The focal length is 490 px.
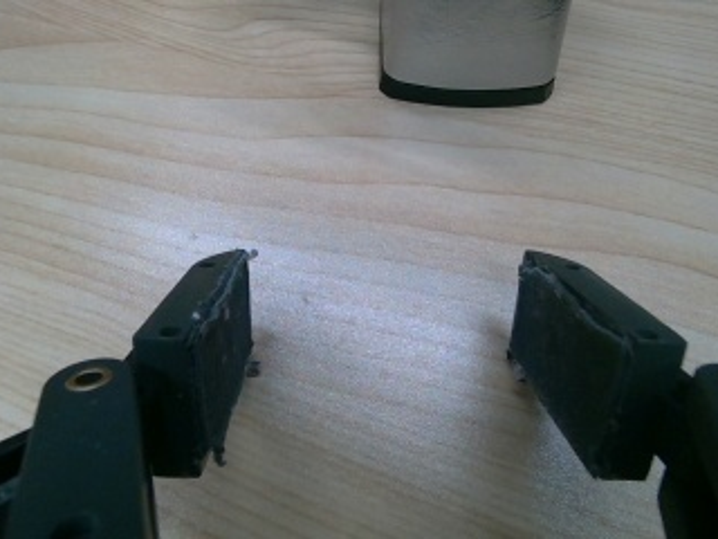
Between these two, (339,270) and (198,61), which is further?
(198,61)

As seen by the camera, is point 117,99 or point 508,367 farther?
point 117,99

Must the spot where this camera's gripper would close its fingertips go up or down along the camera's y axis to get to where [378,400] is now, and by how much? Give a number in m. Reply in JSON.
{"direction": "down", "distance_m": 0.022}

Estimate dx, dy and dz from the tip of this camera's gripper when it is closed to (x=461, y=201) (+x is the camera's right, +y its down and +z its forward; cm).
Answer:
(2.2, -2.5, 1.8)

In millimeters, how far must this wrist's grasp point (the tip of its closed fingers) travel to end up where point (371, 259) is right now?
13

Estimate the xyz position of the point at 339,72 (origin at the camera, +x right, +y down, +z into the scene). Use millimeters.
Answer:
(-6, -62, 154)

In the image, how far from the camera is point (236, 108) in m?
0.145

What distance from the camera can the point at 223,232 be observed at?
0.124 metres

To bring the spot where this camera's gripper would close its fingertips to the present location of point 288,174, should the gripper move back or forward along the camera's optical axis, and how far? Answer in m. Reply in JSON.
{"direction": "forward", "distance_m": 0.021}

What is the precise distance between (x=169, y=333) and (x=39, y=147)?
0.105 metres

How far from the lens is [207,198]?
0.423ft

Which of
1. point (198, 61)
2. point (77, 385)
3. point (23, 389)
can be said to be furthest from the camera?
point (198, 61)

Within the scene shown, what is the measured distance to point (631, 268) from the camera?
4.83 inches

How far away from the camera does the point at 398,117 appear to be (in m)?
0.145

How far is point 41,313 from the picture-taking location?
0.111 m

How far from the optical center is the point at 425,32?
0.450 ft

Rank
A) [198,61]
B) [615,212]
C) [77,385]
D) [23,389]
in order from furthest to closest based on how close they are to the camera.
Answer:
[198,61]
[615,212]
[23,389]
[77,385]

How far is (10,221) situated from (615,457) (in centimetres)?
14.3

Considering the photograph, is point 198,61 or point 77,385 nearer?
point 77,385

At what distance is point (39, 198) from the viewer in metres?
0.127

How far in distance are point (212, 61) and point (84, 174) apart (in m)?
0.055

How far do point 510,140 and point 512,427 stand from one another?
8.1cm

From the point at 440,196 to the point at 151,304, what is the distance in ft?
0.257

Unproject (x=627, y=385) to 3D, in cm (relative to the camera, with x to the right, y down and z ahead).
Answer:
(3.6, 1.5, 6.6)

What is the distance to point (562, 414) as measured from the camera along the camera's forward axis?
0.257ft

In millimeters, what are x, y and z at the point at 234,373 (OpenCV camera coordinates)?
(-21, 18, 81)

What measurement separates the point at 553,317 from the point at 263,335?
0.062 m
